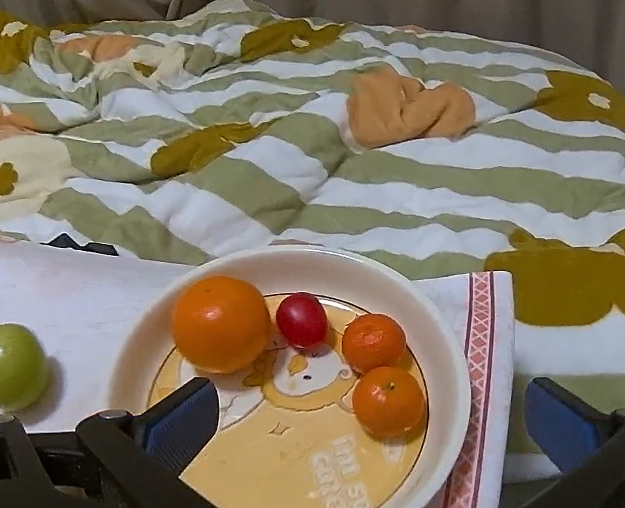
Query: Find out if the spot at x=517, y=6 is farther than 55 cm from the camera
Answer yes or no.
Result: Yes
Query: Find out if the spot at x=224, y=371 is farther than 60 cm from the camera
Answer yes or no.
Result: No
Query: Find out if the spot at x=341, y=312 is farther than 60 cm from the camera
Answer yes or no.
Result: No
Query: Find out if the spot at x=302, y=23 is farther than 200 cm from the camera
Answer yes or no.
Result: No
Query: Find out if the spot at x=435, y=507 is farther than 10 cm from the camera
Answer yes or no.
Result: Yes
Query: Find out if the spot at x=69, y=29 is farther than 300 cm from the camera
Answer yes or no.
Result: No
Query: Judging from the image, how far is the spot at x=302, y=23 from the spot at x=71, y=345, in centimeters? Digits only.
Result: 106.8
